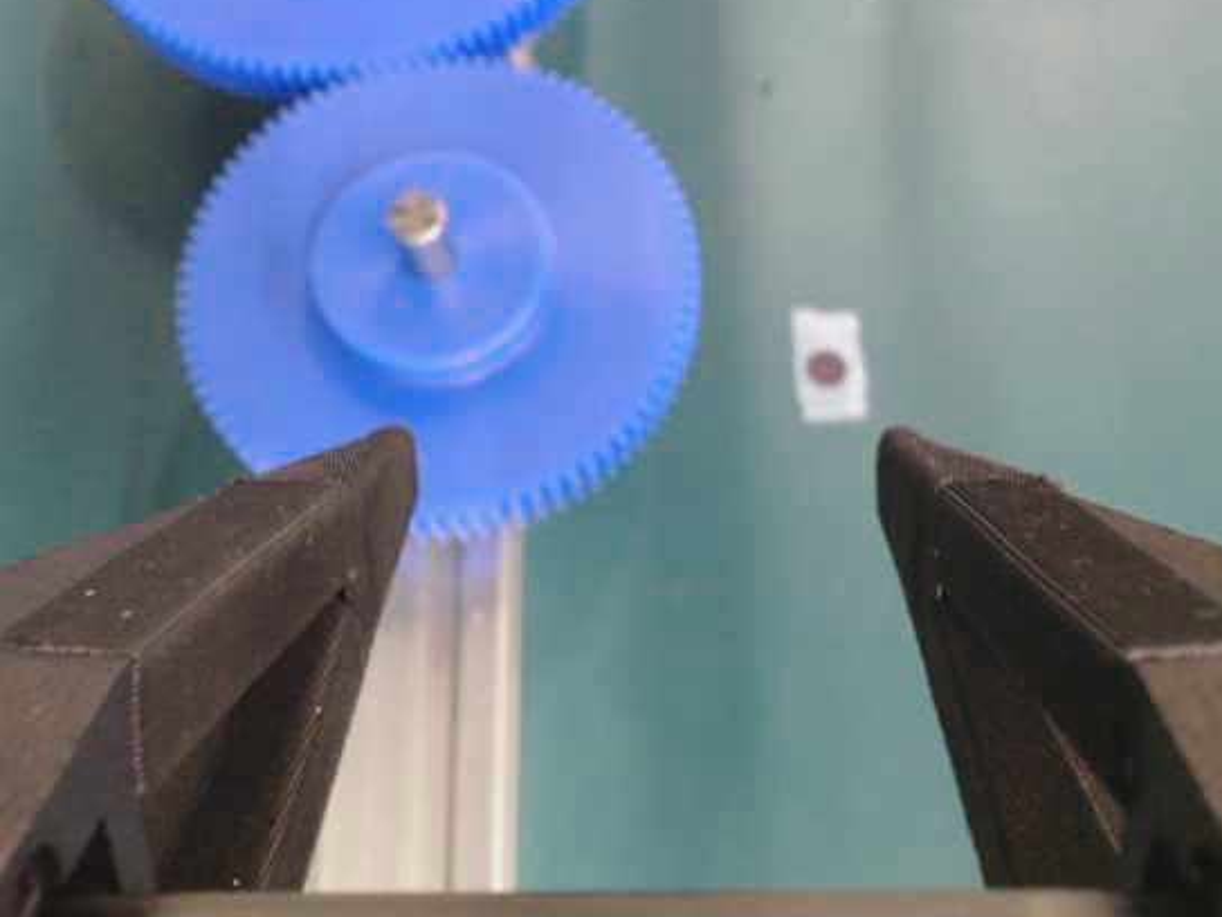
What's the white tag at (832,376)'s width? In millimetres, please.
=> It measures about 19 mm.
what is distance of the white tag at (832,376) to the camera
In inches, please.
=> It's 15.1 in away.
